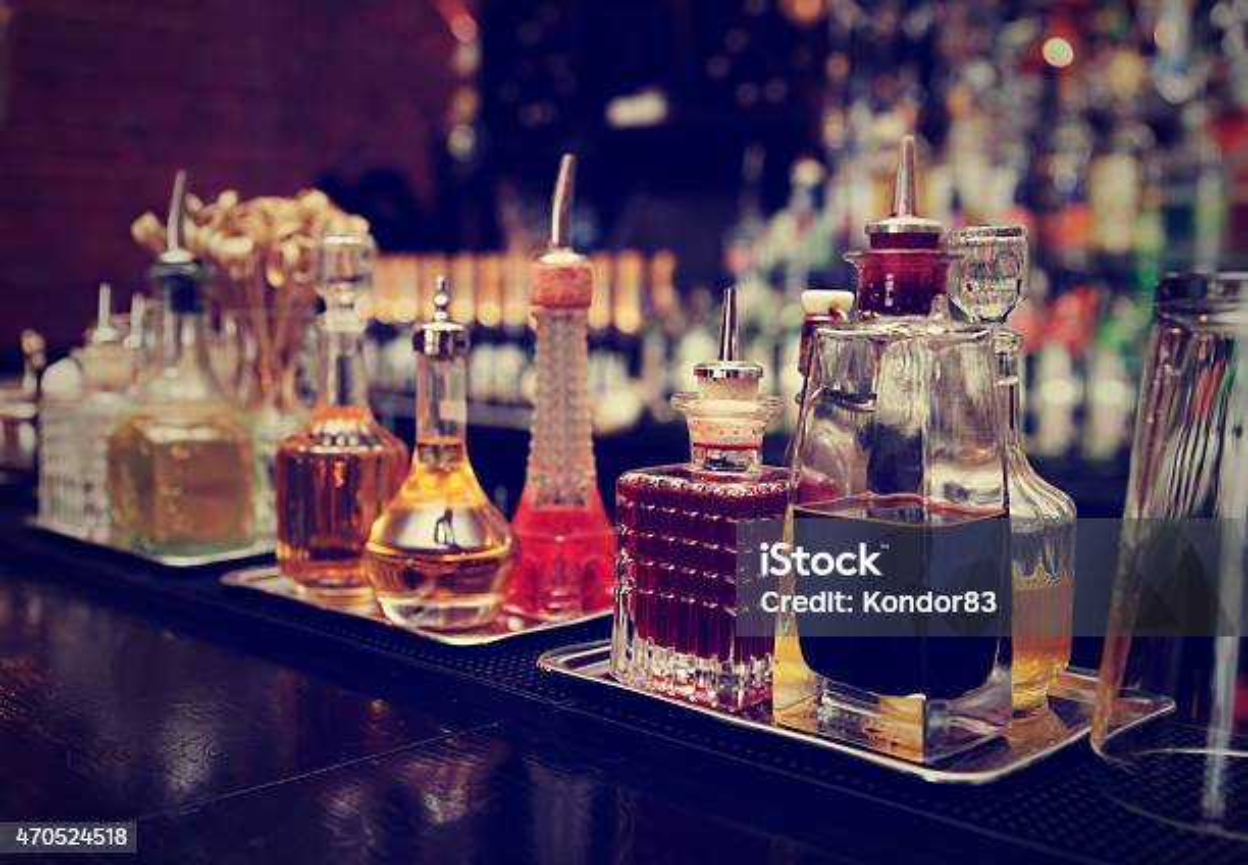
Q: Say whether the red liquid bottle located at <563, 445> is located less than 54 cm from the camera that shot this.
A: no
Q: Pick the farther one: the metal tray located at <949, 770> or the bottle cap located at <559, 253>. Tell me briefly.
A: That would be the bottle cap.
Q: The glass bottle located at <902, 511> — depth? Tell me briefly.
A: Depth: 67.0 cm.
